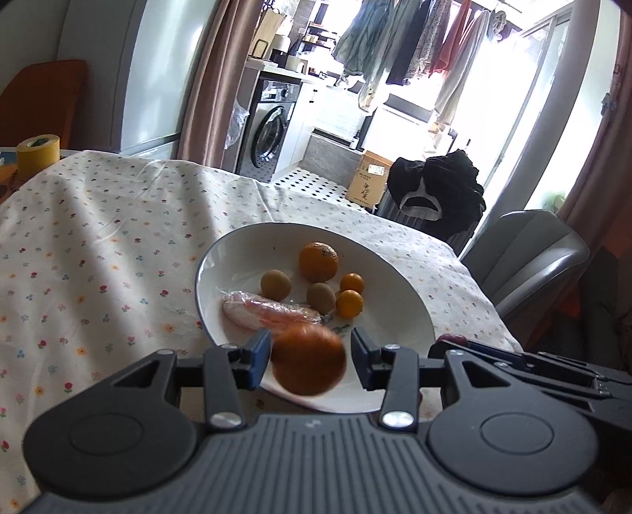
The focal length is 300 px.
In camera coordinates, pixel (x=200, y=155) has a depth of 110 centimetres.
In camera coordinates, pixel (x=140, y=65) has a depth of 61 centimetres.
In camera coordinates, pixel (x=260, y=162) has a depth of 181 centimetres.
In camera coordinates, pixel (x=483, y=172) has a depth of 138 centimetres.
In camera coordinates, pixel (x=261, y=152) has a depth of 177 centimetres.
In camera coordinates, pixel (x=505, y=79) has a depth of 142 centimetres.
